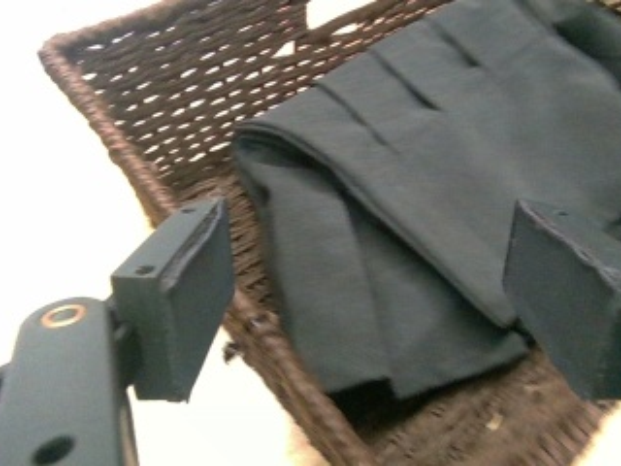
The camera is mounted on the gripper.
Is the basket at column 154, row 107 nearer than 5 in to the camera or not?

No

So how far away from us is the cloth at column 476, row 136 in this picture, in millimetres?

262 mm

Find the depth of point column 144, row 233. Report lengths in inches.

11.5 in

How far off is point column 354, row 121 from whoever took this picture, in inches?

10.7 in

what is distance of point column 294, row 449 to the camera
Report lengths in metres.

0.222 m

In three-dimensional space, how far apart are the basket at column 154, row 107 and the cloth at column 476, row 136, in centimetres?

20.2 cm

